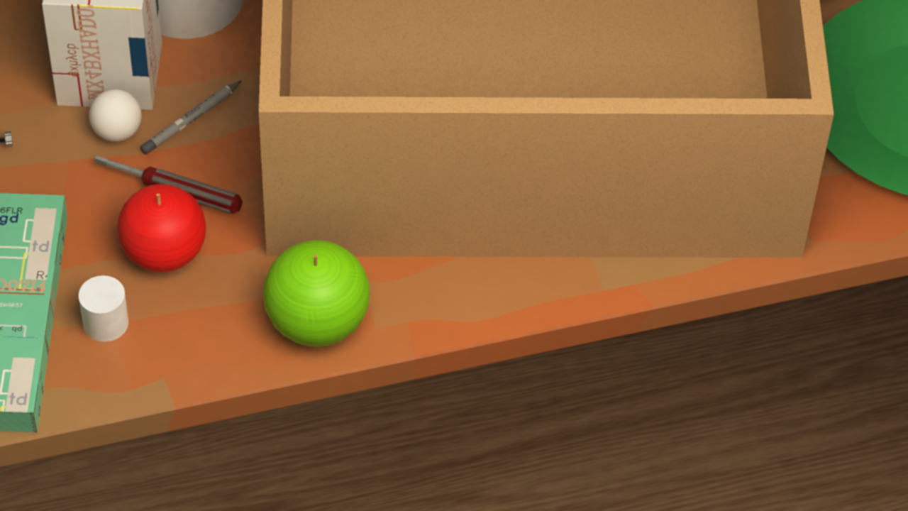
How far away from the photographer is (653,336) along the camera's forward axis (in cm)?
300.9

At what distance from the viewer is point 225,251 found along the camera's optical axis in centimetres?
199.3

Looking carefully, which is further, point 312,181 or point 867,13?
point 867,13

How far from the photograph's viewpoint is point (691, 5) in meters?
2.144

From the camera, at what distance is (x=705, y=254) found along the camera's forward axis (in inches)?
78.64

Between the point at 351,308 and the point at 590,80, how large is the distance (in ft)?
1.035

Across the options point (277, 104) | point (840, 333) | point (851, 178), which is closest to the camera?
point (277, 104)

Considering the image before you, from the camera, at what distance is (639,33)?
2.125 meters

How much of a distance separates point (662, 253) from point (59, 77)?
0.478 metres

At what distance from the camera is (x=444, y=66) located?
2.100 m

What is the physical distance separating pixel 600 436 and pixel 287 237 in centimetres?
102.0

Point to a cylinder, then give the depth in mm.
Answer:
[103, 308], 1916 mm

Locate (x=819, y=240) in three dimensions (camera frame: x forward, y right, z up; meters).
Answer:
(2.013, 0.275, 0.011)

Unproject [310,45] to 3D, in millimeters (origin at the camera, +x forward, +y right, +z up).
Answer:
(2109, -113, 166)

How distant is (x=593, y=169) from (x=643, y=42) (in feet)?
0.783

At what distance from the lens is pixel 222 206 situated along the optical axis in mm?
2004

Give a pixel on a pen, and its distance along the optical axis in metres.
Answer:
[188,118], 2.057 metres

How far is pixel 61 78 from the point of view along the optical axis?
2.044 meters
